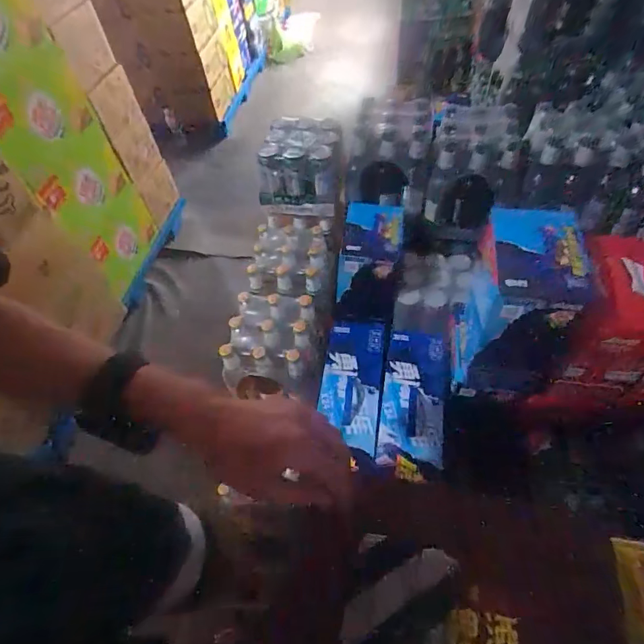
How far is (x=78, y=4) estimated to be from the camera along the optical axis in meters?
1.689

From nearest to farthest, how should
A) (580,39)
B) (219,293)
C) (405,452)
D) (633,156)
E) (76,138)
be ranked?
(405,452)
(633,156)
(580,39)
(76,138)
(219,293)

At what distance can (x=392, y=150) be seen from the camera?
40.35 inches

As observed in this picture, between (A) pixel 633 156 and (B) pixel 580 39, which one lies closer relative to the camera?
(A) pixel 633 156

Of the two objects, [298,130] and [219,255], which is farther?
[219,255]

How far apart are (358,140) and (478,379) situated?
0.610 metres

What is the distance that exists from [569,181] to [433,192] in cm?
29.8

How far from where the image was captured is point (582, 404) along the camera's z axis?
0.831m

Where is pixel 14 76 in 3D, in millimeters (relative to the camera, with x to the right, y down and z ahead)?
(-1026, -819, 1424)

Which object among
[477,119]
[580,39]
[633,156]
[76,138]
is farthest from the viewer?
[76,138]

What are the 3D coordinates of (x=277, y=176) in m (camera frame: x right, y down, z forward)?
(-0.113, -0.371, 1.089)

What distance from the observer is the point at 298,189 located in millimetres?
1101

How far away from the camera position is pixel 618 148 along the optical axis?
925 mm

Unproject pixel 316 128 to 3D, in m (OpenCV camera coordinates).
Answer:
(-0.014, -0.500, 1.104)

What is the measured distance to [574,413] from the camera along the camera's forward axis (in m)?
0.836

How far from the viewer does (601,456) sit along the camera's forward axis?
793 mm

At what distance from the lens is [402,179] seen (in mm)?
1067

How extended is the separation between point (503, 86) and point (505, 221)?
2.779 feet

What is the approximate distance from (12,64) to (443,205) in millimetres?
1492

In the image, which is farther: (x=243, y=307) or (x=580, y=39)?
(x=580, y=39)

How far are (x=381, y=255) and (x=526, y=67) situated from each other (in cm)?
76.9

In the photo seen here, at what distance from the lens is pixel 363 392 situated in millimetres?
905

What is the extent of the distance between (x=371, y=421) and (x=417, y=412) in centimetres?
9.8
